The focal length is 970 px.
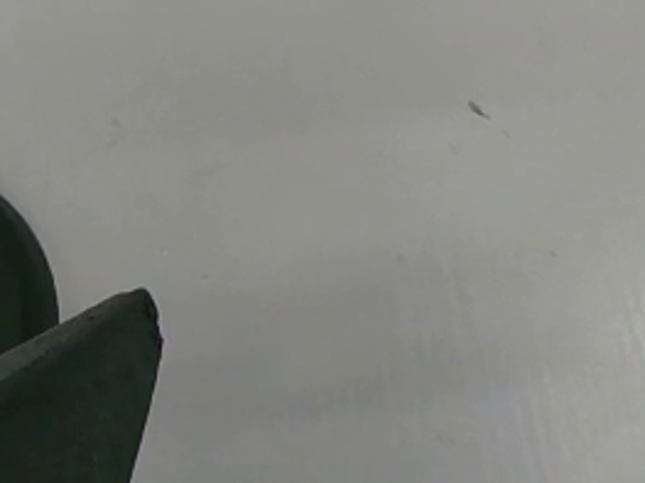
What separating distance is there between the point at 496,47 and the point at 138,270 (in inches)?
5.06

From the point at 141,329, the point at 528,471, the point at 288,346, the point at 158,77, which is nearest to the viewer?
the point at 141,329

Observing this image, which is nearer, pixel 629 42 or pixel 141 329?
pixel 141 329

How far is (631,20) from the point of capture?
280 millimetres

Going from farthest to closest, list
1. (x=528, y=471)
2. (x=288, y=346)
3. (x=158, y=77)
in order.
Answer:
(x=158, y=77)
(x=288, y=346)
(x=528, y=471)

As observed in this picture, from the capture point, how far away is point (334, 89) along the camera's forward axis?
29.8 cm

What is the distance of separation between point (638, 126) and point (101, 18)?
0.173 m

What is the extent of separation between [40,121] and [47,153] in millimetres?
11

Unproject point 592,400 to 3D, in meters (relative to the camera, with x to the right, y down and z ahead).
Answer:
(0.077, 0.045, 0.268)

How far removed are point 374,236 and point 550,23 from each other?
0.277ft

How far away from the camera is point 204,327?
0.296 meters

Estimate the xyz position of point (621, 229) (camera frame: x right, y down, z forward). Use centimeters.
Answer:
(8.7, -0.3, 27.3)

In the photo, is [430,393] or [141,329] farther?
[430,393]

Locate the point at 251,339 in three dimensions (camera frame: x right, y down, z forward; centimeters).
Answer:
(-2.0, 2.9, 29.2)

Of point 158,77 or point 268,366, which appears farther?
point 158,77

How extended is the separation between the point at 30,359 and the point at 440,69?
19.8 centimetres

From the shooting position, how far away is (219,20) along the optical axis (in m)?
0.309

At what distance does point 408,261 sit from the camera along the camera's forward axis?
0.285 metres

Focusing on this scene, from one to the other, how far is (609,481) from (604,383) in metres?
0.027

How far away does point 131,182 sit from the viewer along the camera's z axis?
12.11 inches

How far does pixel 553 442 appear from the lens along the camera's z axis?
269mm

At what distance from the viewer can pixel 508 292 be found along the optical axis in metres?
0.277

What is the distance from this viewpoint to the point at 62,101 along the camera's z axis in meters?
0.317
